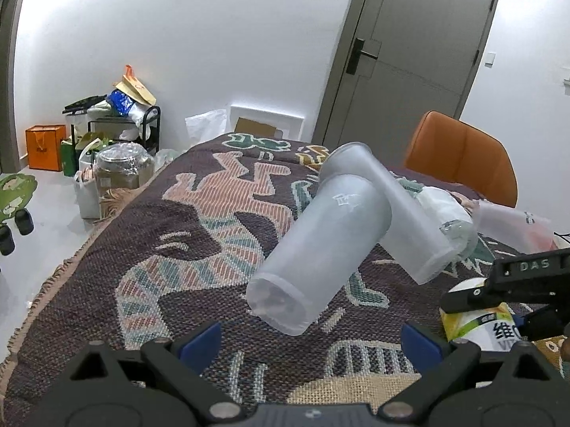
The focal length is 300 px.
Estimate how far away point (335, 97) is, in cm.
155.7
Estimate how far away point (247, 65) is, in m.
1.42
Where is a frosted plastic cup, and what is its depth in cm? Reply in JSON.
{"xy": [324, 247], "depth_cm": 22.0}
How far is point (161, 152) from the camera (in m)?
1.44
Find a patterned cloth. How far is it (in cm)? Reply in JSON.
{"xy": [172, 265], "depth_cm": 23.5}
